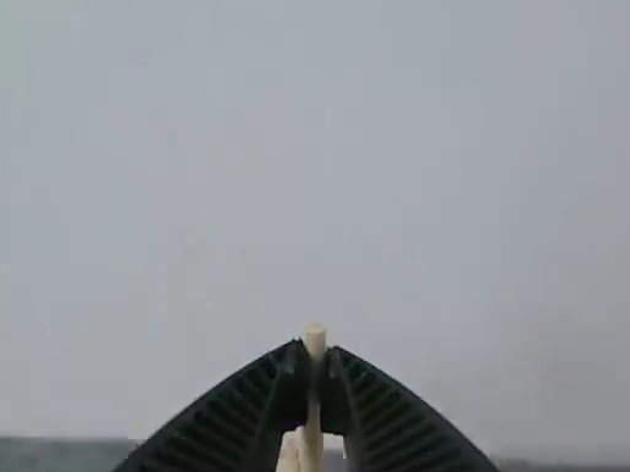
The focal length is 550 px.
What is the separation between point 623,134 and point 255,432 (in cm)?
27.9

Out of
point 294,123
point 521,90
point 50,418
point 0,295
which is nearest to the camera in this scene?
point 521,90

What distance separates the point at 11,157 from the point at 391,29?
0.263m

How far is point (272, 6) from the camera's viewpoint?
31.0 cm

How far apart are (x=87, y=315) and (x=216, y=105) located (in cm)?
20.4

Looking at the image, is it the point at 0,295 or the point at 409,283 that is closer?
the point at 409,283

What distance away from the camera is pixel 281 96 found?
12.99 inches

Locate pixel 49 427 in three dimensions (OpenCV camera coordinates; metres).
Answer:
(-0.233, 0.169, 0.502)

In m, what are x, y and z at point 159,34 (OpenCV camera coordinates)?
(-0.089, -0.116, 0.328)

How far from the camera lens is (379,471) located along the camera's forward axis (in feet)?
0.283

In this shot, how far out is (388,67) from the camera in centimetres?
31.0

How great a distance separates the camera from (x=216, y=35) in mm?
322

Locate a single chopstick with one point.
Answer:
(313,354)

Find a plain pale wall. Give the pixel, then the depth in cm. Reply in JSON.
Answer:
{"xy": [343, 133], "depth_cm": 33.1}

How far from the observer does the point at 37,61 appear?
0.347 m

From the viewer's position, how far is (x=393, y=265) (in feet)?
1.178

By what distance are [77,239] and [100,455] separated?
18.7 centimetres

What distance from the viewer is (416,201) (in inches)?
13.26

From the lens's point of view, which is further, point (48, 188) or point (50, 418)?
point (50, 418)
